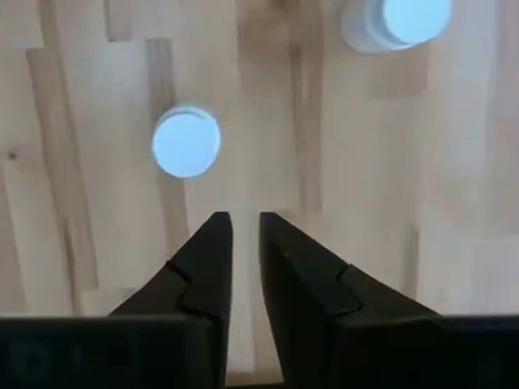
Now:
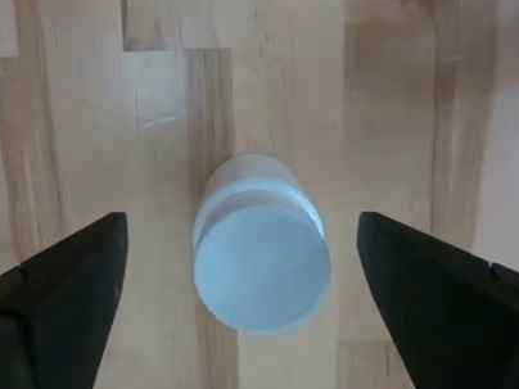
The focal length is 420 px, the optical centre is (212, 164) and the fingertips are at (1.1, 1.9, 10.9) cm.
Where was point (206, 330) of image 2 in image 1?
[163, 186]
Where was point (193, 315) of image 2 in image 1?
[155, 181]
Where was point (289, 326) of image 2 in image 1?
[202, 169]
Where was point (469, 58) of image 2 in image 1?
[308, 38]
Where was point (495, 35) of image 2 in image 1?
[321, 24]
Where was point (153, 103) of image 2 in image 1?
[127, 71]
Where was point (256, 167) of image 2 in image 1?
[188, 104]
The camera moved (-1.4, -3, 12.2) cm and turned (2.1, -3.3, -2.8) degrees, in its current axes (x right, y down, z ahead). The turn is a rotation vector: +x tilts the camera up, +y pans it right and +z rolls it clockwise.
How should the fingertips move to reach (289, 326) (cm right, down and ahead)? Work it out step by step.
In image 1: (202, 169)
Lens distortion: small
Without the rotation = (202, 169) rotated by (-2.1, 3.3, 2.8) degrees = (226, 185)
Disparity in y = 185 - 326 = -141 px
Pixels from centre = 185 - 164 = 21 px
Depth = (focal length * move down - pixels from centre * move ahead) / disparity = (420 * (-3) - 21 * 12.2) / (-141) = (-1260 - 256.2) / (-141) = -1516.2 / (-141) = 10.8 cm
Right of the camera = (x - centre x) * depth / focal length = (289 - 212) * 10.8 / 420 = 2.0 cm
Down from the camera = (y - centre y) * depth / focal length = (326 - 164) * 10.8 / 420 = 4.2 cm
Offset = (right, down, depth) - fingertips = (2.0, 4.2, 10.8) - (1.1, 1.9, 10.9) = (0.9, 2.3, -0.1) cm
Is that point where the fingertips would close? no
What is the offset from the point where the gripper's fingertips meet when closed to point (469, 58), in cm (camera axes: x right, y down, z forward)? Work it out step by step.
In image 1: (308, 38)
Lens distortion: small
Without the rotation = (308, 38) rotated by (-2.1, 3.3, 2.8) degrees = (338, 58)
Disparity in x = 338 - 469 = -131 px
Pixels from centre = 338 - 212 = 126 px
Depth = (focal length * move right - pixels from centre * move ahead) / disparity = (420 * (-1.4) - 126 * 12.2) / (-131) = (-588 - 1537.2) / (-131) = -2125.2 / (-131) = 16.2 cm
Right of the camera ~ 10.0 cm
Down from the camera ~ -4.2 cm
Offset = (right, down, depth) - fingertips = (10.0, -4.2, 16.2) - (1.1, 1.9, 10.9) = (8.9, -6.1, 5.3) cm
Is that point where the fingertips would close? no
